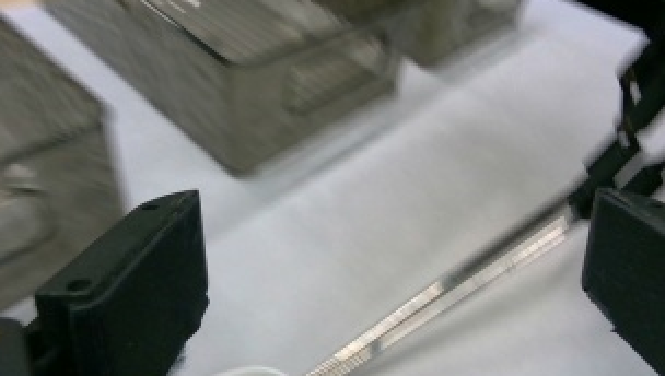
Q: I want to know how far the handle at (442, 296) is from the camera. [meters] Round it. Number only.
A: 0.23
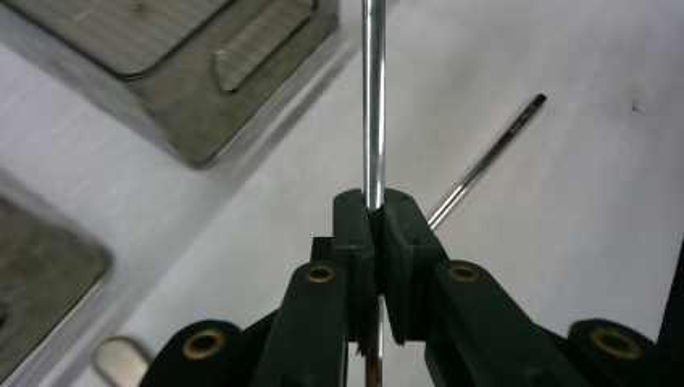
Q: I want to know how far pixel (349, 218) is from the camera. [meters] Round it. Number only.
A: 0.09
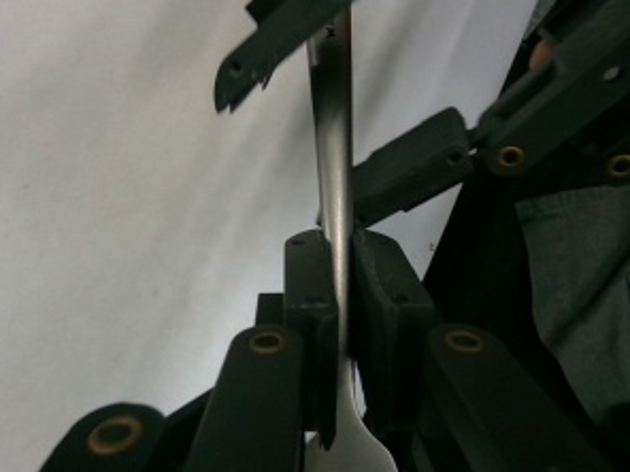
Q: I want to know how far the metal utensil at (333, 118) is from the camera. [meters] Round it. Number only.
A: 0.10
